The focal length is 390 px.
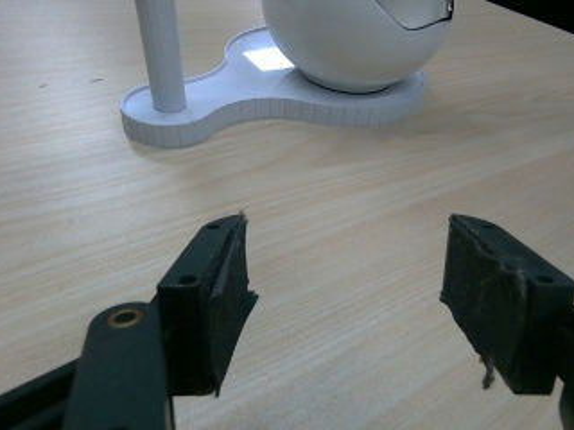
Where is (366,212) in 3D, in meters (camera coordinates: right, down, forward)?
(0.044, -0.001, 0.210)

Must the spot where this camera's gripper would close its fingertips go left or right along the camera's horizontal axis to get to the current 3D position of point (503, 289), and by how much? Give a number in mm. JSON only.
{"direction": "right", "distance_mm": 26}

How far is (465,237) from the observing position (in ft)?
0.304

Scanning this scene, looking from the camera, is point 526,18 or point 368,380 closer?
point 368,380

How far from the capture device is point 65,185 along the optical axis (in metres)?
0.207

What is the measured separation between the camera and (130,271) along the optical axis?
17.0 centimetres

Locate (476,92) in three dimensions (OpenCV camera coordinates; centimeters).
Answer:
(17.3, -11.2, 34.3)

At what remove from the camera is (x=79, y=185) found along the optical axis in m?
0.208

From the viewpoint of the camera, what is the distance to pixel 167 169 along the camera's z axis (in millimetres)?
223

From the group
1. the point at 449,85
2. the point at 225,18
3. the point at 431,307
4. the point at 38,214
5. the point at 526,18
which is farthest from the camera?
the point at 526,18

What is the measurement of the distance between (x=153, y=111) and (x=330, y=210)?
125mm

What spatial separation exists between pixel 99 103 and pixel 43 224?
0.382 feet

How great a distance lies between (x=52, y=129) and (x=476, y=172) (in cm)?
26.5

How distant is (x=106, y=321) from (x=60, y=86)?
10.68 inches

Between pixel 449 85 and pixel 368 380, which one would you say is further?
pixel 449 85

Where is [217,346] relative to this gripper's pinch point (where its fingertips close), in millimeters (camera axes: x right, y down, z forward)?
(-31, 17, -38)

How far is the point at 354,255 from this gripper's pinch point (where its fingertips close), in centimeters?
7.6

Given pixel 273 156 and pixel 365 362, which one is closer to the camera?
pixel 365 362

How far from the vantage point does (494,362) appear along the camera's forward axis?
0.078 meters

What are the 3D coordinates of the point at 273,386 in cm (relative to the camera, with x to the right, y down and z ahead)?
(-0.5, 6.0, 13.8)

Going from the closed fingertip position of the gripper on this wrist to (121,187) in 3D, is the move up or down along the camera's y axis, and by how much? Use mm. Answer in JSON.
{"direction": "up", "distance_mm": 22}

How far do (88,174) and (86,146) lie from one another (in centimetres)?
2.9

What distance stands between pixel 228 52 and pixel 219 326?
0.948 ft

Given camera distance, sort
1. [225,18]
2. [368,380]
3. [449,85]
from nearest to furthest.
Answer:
[368,380] → [449,85] → [225,18]

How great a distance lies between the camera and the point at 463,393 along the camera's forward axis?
0.139 meters

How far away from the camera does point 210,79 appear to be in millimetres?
280

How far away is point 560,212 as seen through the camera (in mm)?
225
